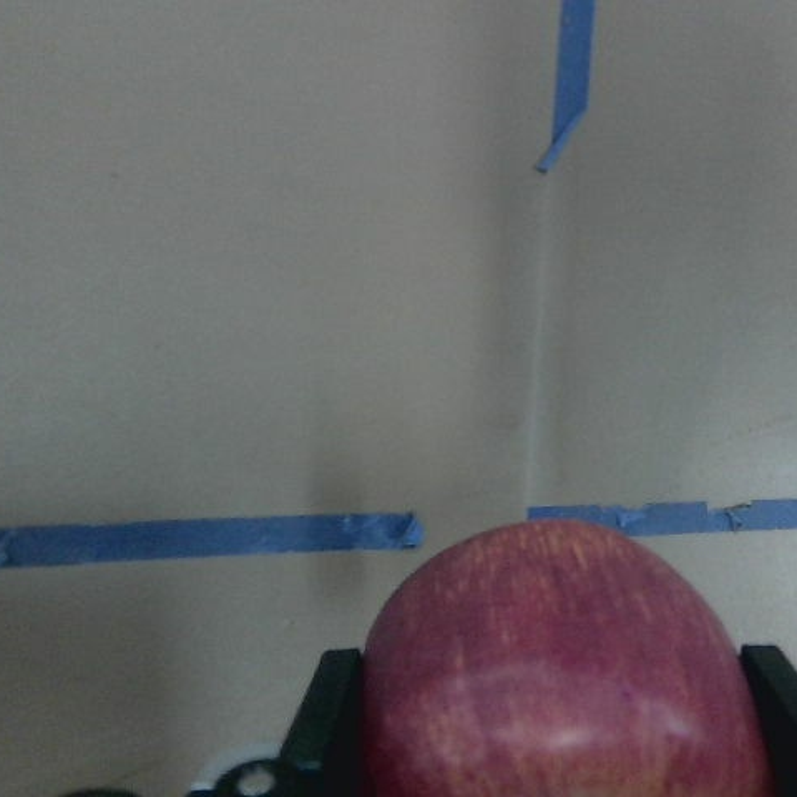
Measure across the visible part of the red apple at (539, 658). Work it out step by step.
Actual size ≈ 6.8 cm
Edge pixels: (364, 658), (736, 658)
Size in the image = 736 − 364 = 372 px
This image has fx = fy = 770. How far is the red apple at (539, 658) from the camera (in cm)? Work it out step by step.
Distance = focal length × actual size ÷ size in the image = 770 × 6.8 ÷ 372 = 14.1 cm
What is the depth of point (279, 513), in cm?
20.4
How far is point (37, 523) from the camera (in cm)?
18.8
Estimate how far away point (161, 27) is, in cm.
18.4
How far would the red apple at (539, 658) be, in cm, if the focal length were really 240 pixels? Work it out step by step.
Distance = focal length × actual size ÷ size in the image = 240 × 6.8 ÷ 372 = 4.4 cm
